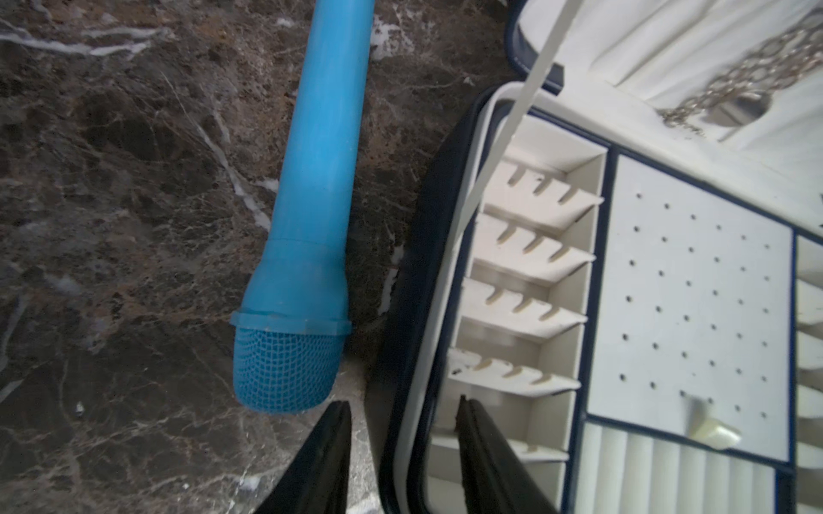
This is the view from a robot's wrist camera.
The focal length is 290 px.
To aim at the blue cylinder, where should the TCP go, across and up or down? I need it in centimeters. Number only. Count left and up as positive.
(4.2, 1.5)

Give me the depth of the blue cylinder. I need it in centimeters. Number only.
10.9

